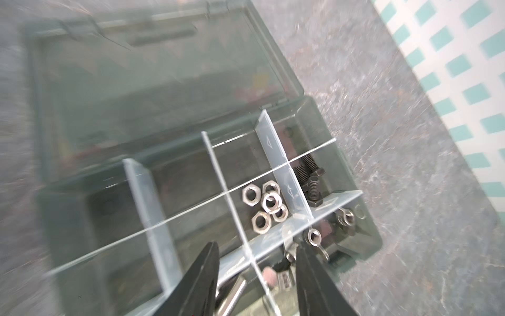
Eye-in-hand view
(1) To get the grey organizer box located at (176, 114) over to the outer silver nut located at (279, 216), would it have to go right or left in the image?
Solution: right
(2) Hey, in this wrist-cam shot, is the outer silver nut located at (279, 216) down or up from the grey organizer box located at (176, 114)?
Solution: down
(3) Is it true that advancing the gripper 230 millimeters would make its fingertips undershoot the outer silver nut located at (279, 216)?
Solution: no
